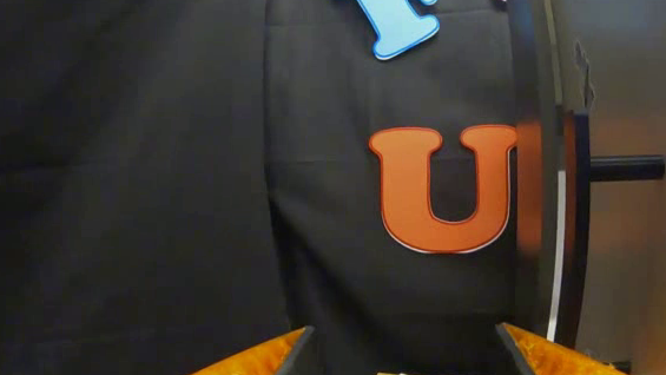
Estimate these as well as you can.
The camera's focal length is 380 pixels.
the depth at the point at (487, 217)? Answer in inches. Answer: Approximately 29.7 inches.
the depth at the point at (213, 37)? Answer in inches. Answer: Approximately 28.1 inches.
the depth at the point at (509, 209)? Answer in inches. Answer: Approximately 28.9 inches.
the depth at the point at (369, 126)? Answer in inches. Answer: Approximately 32.8 inches.
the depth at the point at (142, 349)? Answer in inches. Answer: Approximately 22.8 inches.
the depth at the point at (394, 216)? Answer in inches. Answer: Approximately 32.5 inches.
